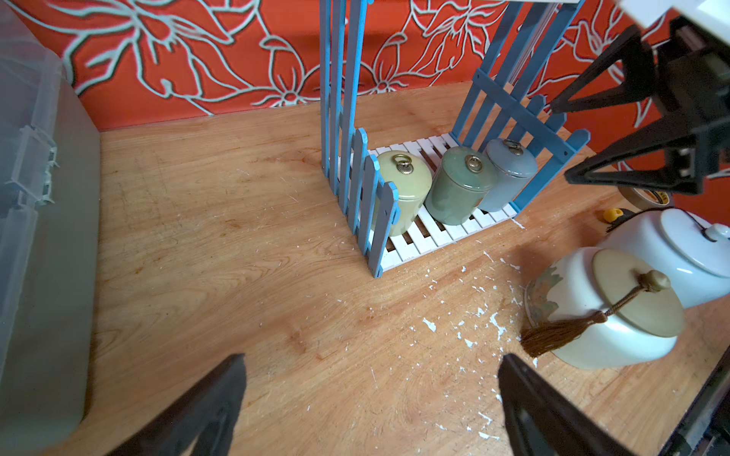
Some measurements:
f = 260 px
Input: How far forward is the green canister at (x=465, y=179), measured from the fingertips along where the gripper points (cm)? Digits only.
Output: 27
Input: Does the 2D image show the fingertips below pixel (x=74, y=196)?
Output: yes
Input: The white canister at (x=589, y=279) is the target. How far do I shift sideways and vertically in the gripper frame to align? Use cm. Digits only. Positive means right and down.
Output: (+25, +10)
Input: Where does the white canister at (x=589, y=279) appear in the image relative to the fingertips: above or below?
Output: above
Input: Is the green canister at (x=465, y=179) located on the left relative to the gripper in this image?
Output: no
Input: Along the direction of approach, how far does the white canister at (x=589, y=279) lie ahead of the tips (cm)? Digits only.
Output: 17
